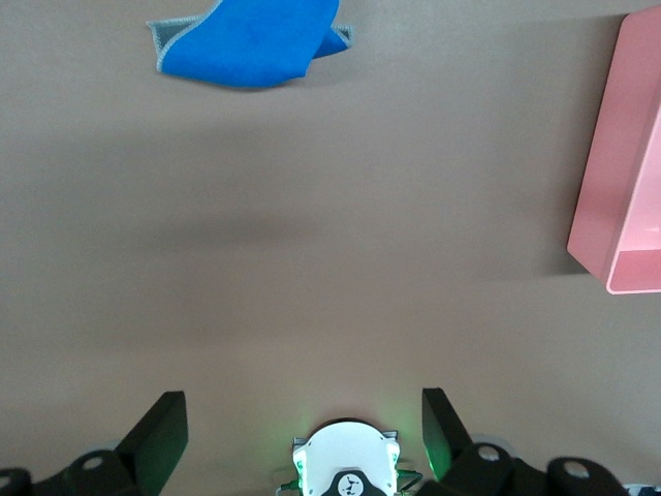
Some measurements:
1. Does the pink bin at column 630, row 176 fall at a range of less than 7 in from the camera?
no
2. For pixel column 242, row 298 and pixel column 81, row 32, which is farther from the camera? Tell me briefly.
Pixel column 242, row 298.
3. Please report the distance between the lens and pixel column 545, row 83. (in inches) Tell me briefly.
Around 18.9 in.
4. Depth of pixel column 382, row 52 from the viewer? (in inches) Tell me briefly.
Somewhere near 18.0 in.
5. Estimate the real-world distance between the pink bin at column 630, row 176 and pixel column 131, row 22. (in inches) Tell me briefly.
The distance is about 22.7 in.
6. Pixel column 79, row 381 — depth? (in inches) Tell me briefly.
It's roughly 24.6 in from the lens.
